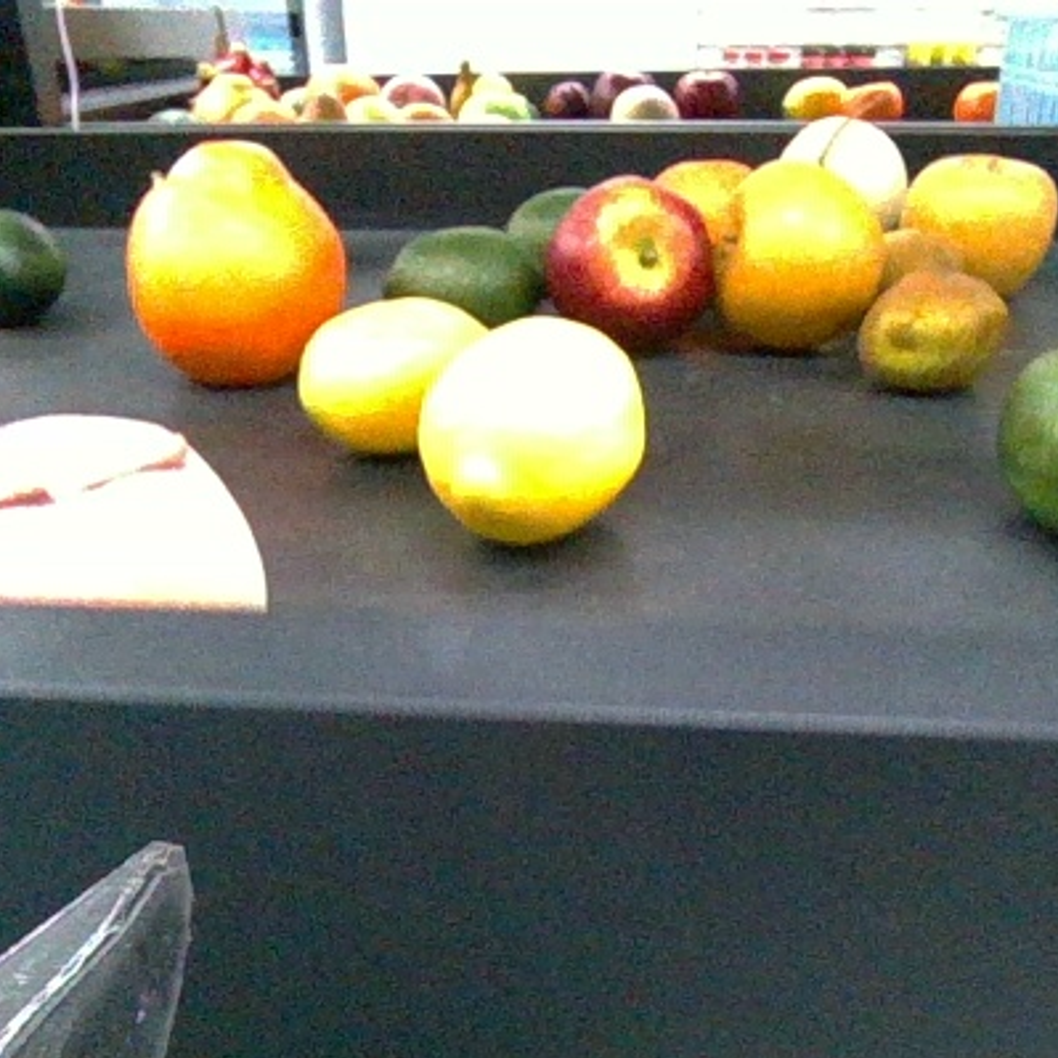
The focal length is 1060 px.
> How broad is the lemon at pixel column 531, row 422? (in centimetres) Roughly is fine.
8 centimetres
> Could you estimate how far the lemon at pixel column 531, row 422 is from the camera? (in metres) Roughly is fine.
0.32 metres
